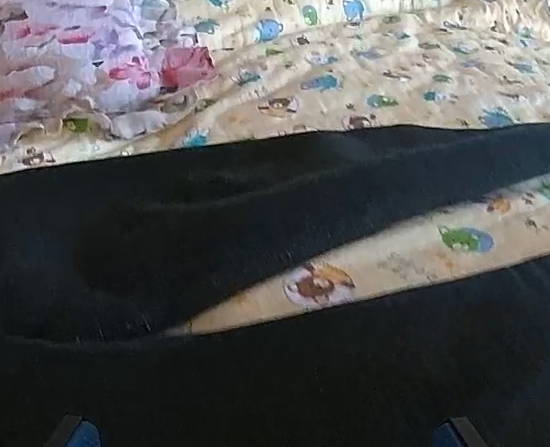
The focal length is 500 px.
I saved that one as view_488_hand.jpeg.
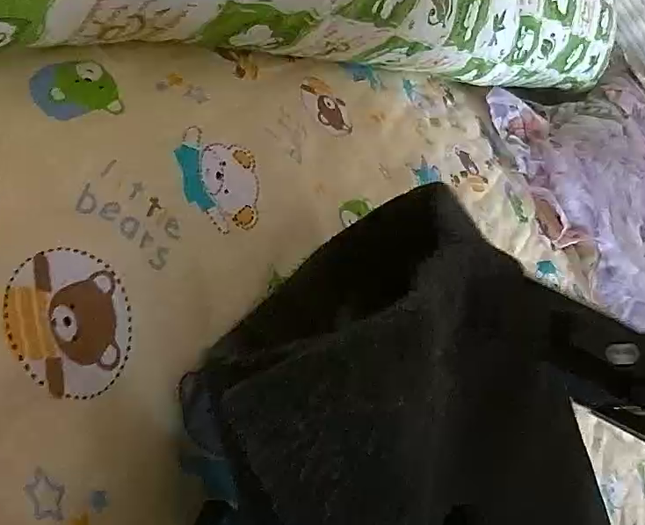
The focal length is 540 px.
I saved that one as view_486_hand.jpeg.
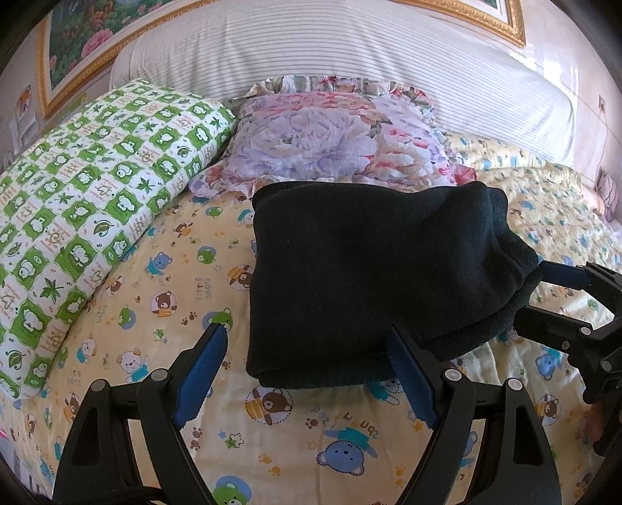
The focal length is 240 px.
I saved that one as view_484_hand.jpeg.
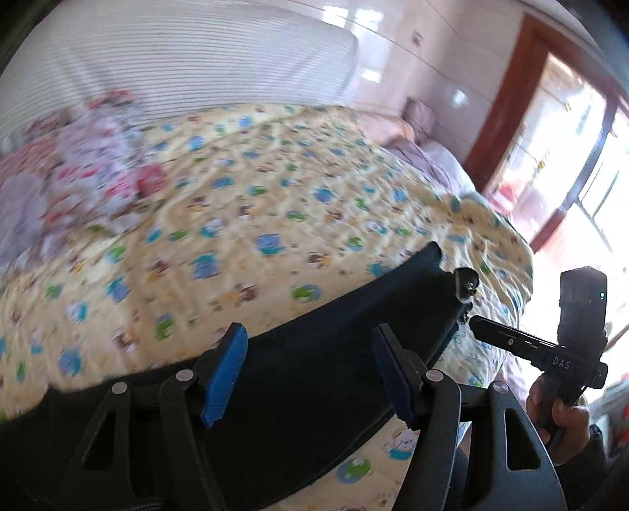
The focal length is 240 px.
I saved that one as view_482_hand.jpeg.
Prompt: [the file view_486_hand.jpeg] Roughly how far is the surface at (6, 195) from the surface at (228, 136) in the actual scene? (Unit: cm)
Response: approx. 7.8 centimeters

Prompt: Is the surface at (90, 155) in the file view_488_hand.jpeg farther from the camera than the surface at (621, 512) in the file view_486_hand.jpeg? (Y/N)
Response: Y

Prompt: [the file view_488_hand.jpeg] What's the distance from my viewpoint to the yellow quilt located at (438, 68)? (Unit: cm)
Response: approx. 47.4 centimeters

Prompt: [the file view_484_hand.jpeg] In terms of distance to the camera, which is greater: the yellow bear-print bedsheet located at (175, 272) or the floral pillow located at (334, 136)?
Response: the floral pillow

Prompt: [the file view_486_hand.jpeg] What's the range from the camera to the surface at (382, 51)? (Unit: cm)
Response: approx. 23.3 centimeters

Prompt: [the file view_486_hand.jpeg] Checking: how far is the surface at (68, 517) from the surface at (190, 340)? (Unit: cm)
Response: approx. 5.0 centimeters

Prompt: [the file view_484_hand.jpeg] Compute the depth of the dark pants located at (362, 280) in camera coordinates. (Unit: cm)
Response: approx. 13.3 centimeters

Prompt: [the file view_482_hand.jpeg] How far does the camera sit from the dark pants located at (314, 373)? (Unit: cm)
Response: approx. 18.0 centimeters

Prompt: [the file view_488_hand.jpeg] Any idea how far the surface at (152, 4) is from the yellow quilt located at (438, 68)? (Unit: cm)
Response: approx. 30.7 centimeters

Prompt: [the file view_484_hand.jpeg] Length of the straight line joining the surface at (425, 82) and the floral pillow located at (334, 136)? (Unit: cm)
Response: approx. 30.8 centimeters

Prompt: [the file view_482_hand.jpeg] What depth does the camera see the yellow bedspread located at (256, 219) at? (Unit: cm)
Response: approx. 29.7 centimeters

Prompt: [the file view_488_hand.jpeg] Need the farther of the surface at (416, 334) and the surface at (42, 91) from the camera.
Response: the surface at (42, 91)

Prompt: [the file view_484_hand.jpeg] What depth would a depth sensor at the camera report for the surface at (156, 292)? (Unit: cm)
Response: approx. 20.5 centimeters

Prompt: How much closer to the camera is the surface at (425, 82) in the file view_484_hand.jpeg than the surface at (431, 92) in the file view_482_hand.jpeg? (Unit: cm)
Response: 83.9 centimeters

